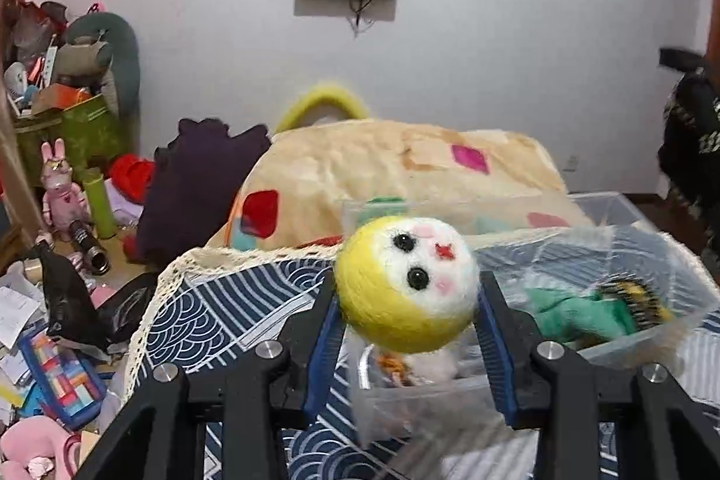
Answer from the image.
* **nearer the camera, the yellow ball at (x=406, y=273) or the dark garment at (x=201, y=171):** yellow ball
* **the yellow ball at (x=406, y=273) aperture needed (centimetres):** 4.2
